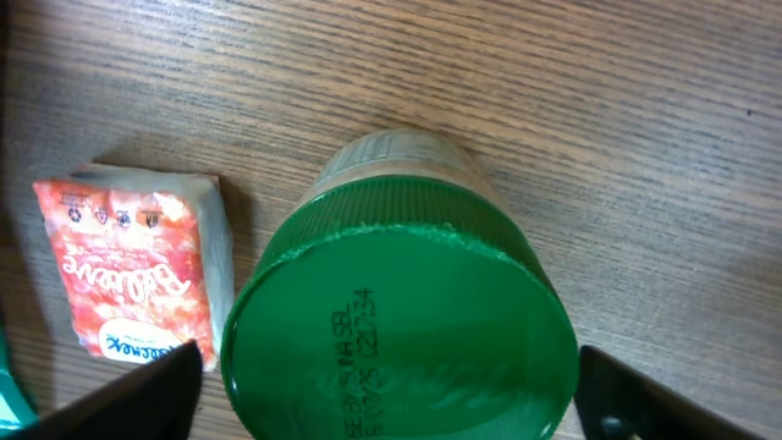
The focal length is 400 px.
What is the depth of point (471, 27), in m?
0.12
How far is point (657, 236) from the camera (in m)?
0.15
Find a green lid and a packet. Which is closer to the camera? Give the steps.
Green lid: pixel (400, 340), depth: about 6.9 cm
Packet: pixel (137, 221), depth: about 12.5 cm
Comparison: 6.9 < 12.5
Closer: green lid
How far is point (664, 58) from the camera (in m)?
0.12
